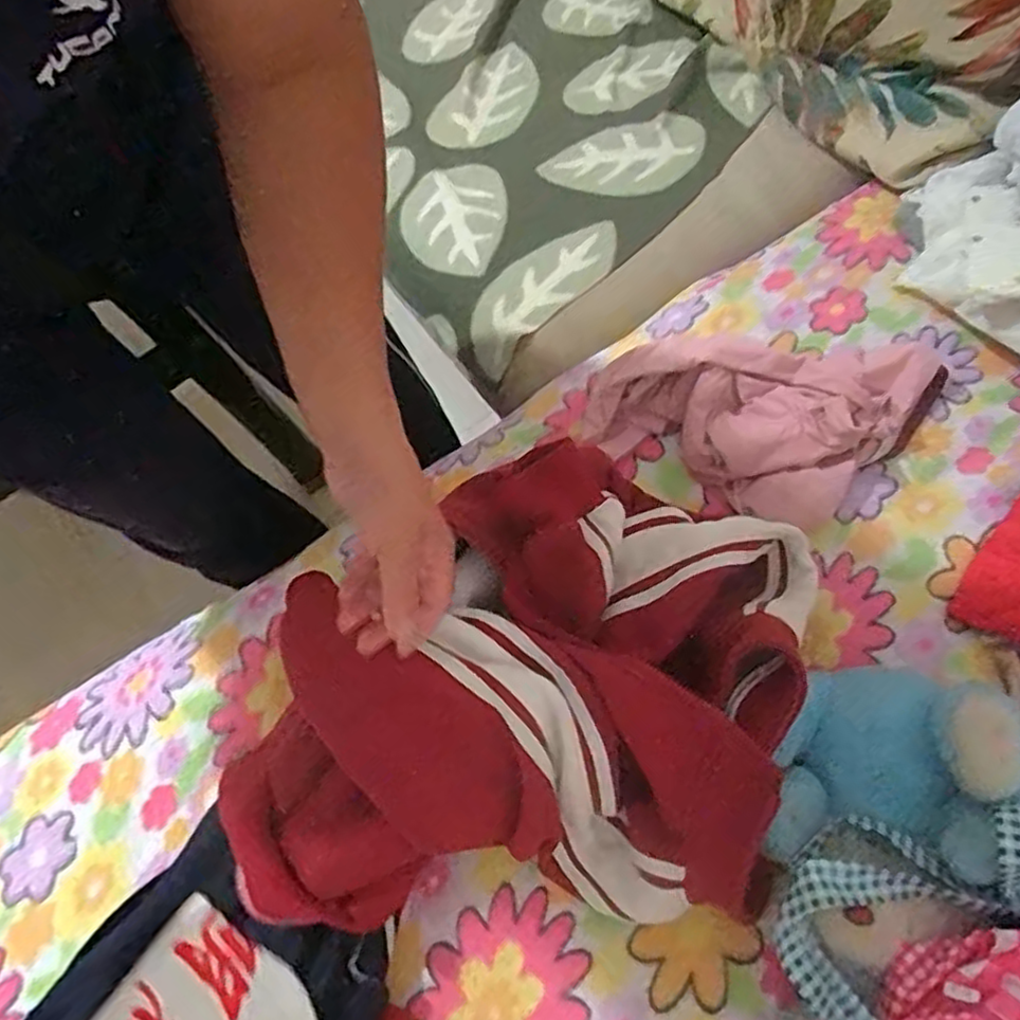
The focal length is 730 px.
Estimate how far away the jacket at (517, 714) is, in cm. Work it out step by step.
Opposite edges: (218, 786), (782, 782)
True size ≈ 41.8 cm
Size in the image = √((782 - 218)² + (786 - 782)²) = 564 px
Depth = focal length · true size / size in the image = 730 · 41.8 / 564 = 54.1 cm
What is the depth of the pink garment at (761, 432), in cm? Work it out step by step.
Opposite edges: (579, 418), (910, 435)
True size ≈ 29.7 cm
Size in the image = √((910 - 579)² + (435 - 418)²) = 331 px
Depth = focal length · true size / size in the image = 730 · 29.7 / 331 = 65.5 cm
